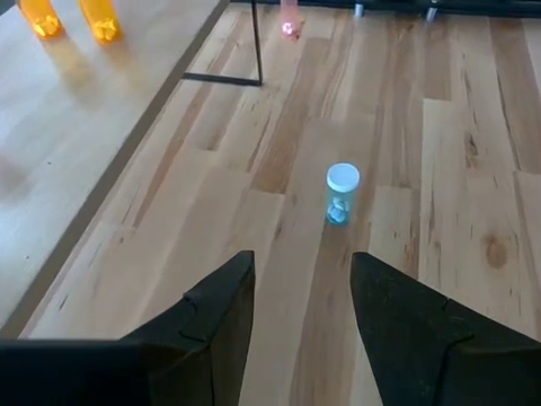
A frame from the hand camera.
- Should a helper move the blue bottle seen at [343, 174] left or right, as seen here, to put it in line with the gripper?
1) right
2) left
- 2) left
- Would the gripper's fingertips be short of the blue bottle seen at [343, 174] after a 8 centimetres push forward?
1) No
2) Yes
- 2) Yes
